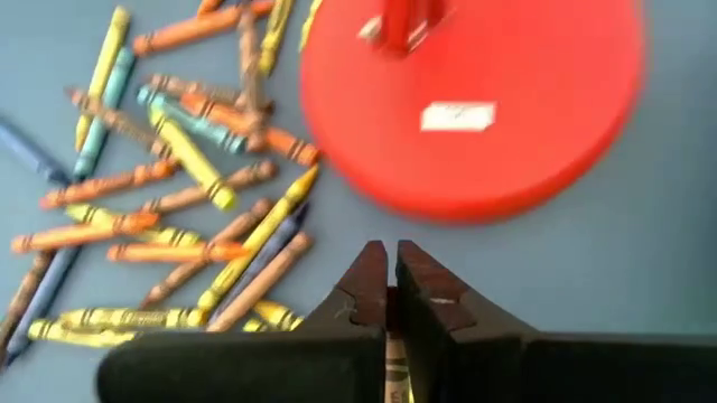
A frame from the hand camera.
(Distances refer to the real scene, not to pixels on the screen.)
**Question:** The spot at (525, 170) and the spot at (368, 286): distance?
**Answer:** 94 millimeters.

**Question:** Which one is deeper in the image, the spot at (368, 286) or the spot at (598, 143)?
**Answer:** The spot at (598, 143).

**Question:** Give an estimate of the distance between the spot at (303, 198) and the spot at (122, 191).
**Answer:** 112 millimeters.

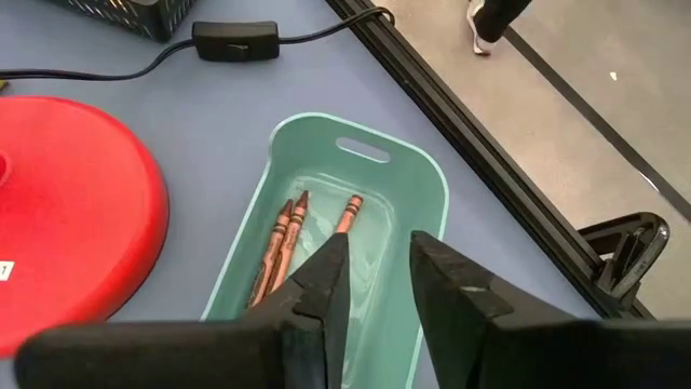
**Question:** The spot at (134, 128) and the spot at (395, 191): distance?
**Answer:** 184 millimeters.

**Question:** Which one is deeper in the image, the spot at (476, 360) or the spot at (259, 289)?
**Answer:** The spot at (259, 289).

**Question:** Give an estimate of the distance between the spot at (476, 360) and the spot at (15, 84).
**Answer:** 317 millimeters.

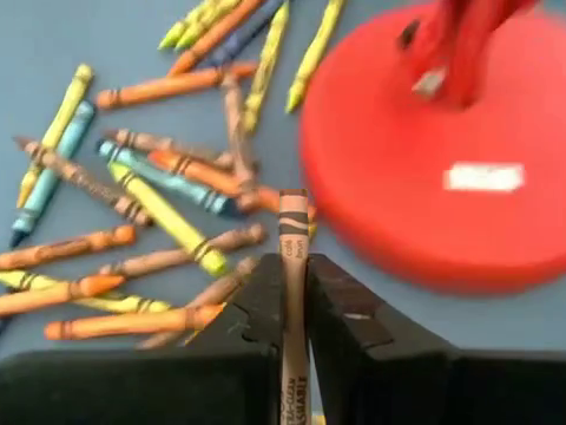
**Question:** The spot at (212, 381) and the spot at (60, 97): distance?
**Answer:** 242 millimeters.

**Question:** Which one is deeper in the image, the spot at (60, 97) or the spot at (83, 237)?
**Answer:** The spot at (60, 97).

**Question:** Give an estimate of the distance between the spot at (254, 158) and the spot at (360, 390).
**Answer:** 145 millimeters.

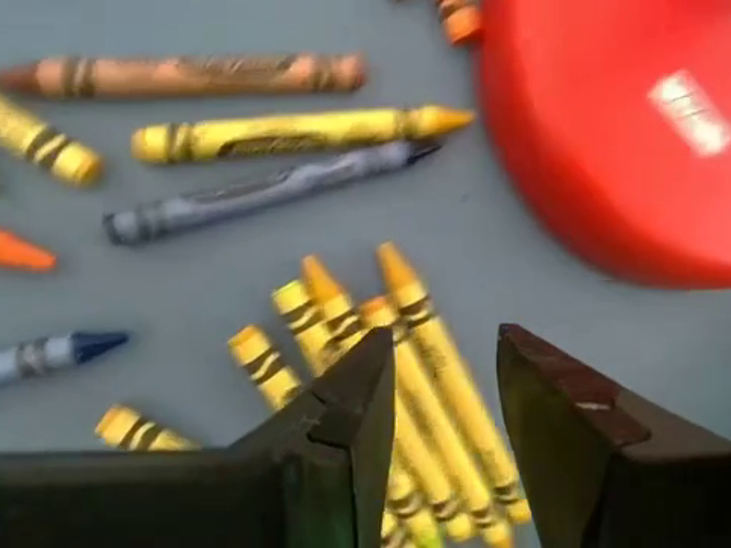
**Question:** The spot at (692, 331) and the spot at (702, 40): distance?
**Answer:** 94 millimeters.

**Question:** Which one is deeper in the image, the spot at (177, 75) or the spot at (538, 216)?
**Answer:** The spot at (538, 216).

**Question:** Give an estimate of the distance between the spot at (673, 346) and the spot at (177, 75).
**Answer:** 174 millimeters.

